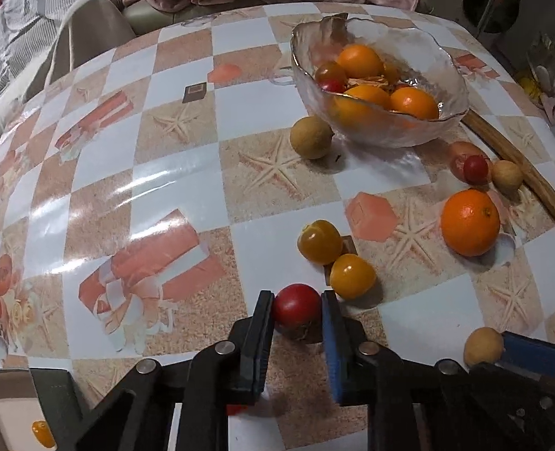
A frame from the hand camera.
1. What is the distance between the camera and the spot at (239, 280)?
roughly 132 mm
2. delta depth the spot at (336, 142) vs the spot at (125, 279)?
roughly 28 mm
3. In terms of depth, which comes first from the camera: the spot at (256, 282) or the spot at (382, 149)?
the spot at (256, 282)
